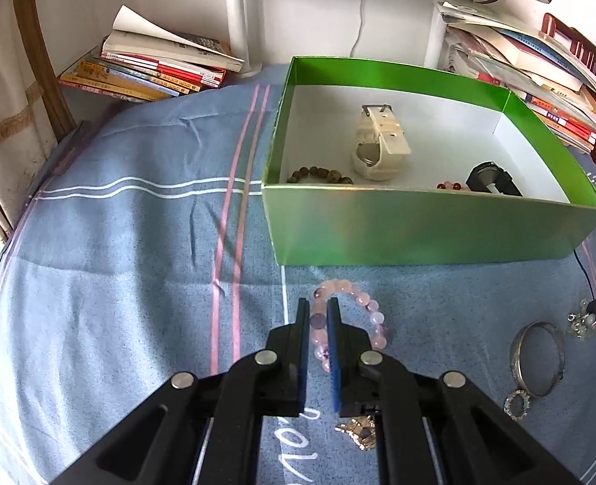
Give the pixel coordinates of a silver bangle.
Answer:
[537,364]

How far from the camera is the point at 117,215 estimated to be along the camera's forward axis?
0.212 metres

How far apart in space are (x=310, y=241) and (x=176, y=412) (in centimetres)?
11.5

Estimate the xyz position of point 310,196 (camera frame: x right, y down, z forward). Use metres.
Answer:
(0.006, -0.021, 0.123)

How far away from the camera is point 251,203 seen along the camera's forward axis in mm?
214

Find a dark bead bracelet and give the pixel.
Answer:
(318, 174)

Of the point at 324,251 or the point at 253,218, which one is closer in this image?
the point at 324,251

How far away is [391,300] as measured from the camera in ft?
0.533

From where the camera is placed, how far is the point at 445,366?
0.134 metres

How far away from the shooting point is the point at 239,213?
208 mm

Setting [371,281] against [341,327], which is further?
[371,281]

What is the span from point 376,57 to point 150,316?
0.562 m

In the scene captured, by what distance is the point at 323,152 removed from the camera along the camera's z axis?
24.5 centimetres

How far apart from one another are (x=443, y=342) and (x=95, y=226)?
30.8 cm

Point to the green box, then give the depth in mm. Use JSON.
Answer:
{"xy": [430, 231], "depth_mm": 139}

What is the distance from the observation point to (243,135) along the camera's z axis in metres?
0.271

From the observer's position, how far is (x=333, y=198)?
0.123 m

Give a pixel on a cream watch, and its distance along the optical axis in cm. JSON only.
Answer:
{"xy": [379, 145], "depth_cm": 18.5}

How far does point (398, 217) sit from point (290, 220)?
56mm

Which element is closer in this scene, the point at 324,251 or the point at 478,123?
the point at 324,251

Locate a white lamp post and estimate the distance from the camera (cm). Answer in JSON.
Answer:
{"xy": [237, 11], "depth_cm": 30.0}

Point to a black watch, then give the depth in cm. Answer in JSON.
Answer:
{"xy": [491, 177], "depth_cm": 19.4}

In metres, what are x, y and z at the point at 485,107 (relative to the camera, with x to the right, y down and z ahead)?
(0.232, -0.169, 0.245)
